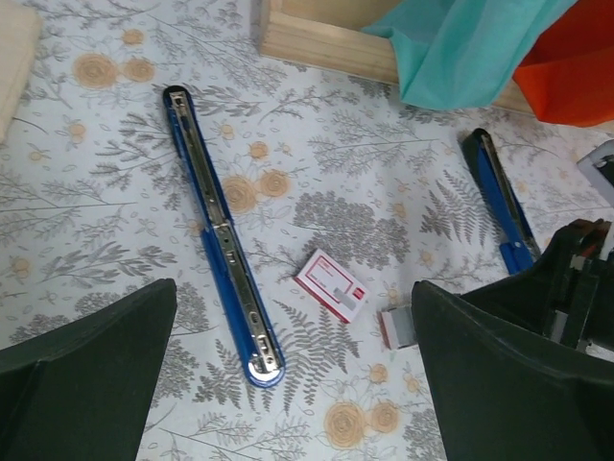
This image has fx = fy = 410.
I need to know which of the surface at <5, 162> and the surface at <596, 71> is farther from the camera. the surface at <596, 71>
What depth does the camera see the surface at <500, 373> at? Maybe 85 mm.
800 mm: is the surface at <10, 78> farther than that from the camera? No.
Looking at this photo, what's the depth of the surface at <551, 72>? That's 502 mm.
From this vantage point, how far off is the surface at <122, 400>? About 104 mm.
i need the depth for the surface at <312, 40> Depth: 437 mm.
